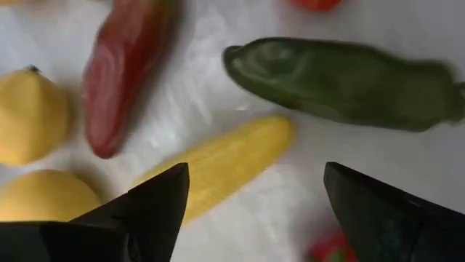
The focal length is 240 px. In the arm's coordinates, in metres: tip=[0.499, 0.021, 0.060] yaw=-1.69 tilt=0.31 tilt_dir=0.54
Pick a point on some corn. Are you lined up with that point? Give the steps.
Corn: pixel (217, 169)
Spot straight below the gripper: (261, 162)
Offset right in the picture ≈ -0.025 m
Offset up in the picture ≈ -0.004 m
Picture right, in the arm's axes = (cos(yaw), sin(yaw)) = (cos(-1.69), sin(-1.69)) = (-0.119, -0.993)
Picture up, in the arm's axes = (-sin(yaw), cos(yaw)) = (0.993, -0.119)
Move = offset right * picture right + offset up * picture up = -0.025 * (-0.119, -0.993) + (-0.004) * (0.993, -0.119) = (-0.001, 0.025) m
Target = tip + move = (0.499, 0.021) + (-0.001, 0.025) = (0.498, 0.046) m
Length of the move = sqrt((-0.001)^2 + 0.025^2) = 0.025 m
Lined up (within 0.02 m)? 0.025 >= 0.02, so no
